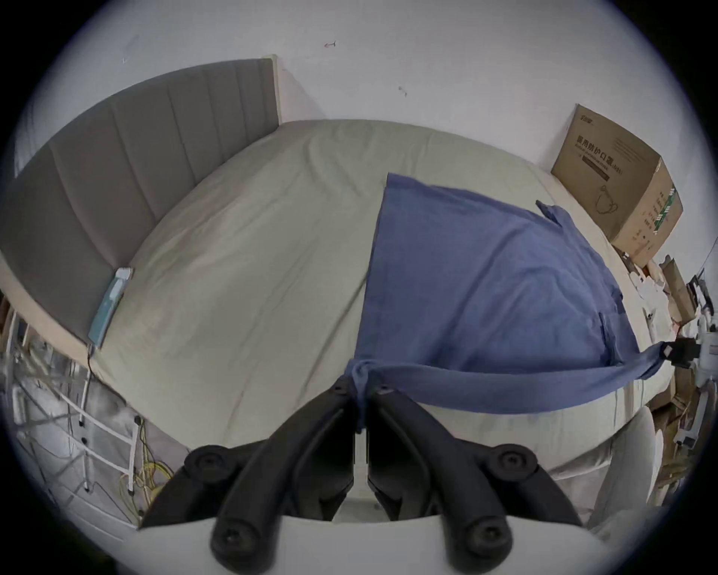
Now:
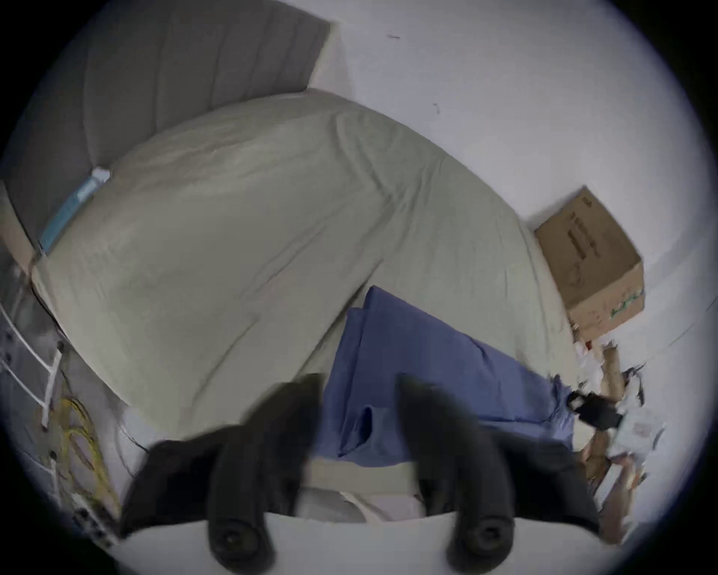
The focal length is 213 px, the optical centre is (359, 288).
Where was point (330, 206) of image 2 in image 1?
[313, 232]
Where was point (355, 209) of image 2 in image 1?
[338, 225]
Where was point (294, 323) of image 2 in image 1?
[296, 344]
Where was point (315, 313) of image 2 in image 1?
[313, 331]
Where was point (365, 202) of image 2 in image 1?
[348, 214]
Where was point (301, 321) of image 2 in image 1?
[301, 341]
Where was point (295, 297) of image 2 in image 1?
[294, 322]
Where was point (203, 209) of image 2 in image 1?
[211, 273]
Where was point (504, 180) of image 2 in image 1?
[498, 132]
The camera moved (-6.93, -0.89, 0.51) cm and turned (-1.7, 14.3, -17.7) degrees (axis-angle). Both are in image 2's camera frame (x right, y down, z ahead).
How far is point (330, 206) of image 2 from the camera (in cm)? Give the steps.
In image 1: (313, 232)
Lens distortion: small
With the camera's turn undone = (313, 232) rotated by (1.7, -14.3, 17.7) degrees = (276, 199)
Disparity in x = 276 - 330 = -54 px
Pixels from centre = 276 - 359 = -83 px
Depth = (focal length * move right - pixels from centre * move ahead) / disparity = (213 * (-6.93) - (-83) * 0.51) / (-54) = (-1476.09 - (-42.33)) / (-54) = -1433.76 / (-54) = 26.6 cm
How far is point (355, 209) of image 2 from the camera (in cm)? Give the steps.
In image 1: (338, 225)
Lens distortion: small
With the camera's turn undone = (338, 225) rotated by (1.7, -14.3, 17.7) degrees = (305, 203)
Disparity in x = 305 - 355 = -50 px
Pixels from centre = 305 - 359 = -54 px
Depth = (focal length * move right - pixels from centre * move ahead) / disparity = (213 * (-6.93) - (-54) * 0.51) / (-50) = (-1476.09 - (-27.54)) / (-50) = -1448.55 / (-50) = 29.0 cm
